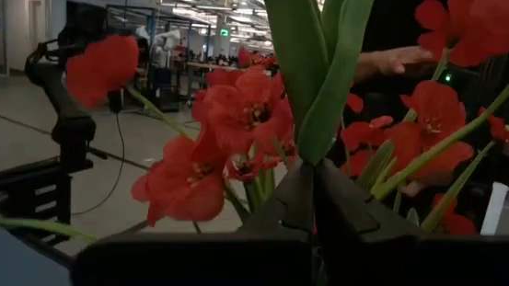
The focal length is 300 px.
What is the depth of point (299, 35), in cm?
10.3
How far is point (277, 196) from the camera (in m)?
0.075
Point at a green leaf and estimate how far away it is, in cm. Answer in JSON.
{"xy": [291, 5], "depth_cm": 10.1}
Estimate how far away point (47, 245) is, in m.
0.514
